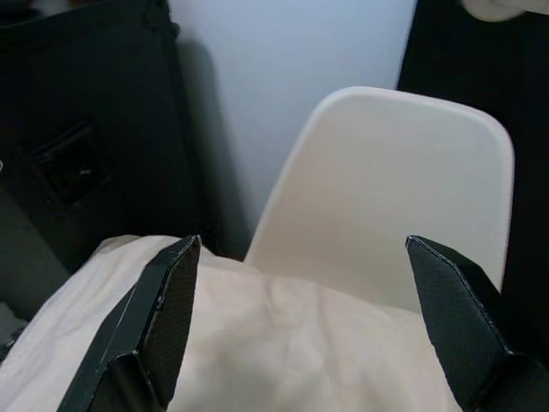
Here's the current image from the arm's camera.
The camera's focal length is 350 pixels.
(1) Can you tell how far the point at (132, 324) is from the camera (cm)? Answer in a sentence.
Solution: From the viewpoint of this photo, the point at (132, 324) is 7.2cm away.
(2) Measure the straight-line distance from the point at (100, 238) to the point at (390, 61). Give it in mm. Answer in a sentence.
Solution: distance from the point at (100, 238) to the point at (390, 61) is roughly 458mm
